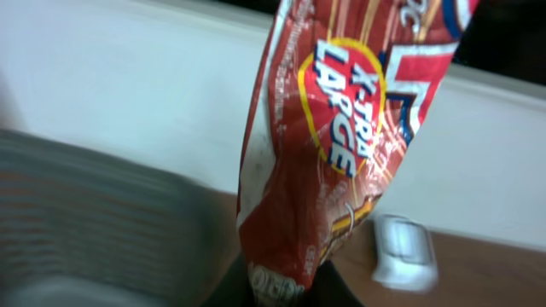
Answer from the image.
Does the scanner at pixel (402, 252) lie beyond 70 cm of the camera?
no
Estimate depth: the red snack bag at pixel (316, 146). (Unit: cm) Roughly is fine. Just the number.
7
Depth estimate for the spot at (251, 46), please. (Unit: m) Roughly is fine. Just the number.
0.42
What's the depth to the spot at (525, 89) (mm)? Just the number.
450
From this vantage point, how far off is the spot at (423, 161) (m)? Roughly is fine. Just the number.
0.53
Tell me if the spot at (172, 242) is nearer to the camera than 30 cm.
no
